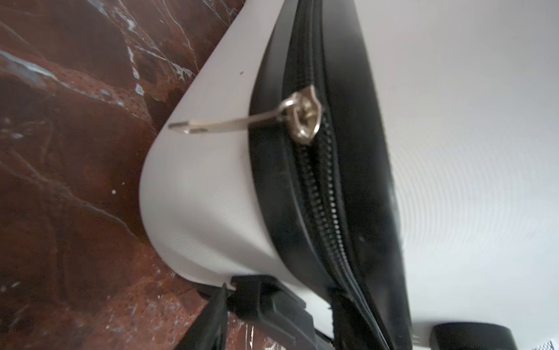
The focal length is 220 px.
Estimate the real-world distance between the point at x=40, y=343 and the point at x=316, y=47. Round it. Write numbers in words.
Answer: fourteen centimetres
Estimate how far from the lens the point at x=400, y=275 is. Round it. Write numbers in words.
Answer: seven centimetres
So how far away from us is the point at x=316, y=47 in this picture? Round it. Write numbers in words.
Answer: eight centimetres
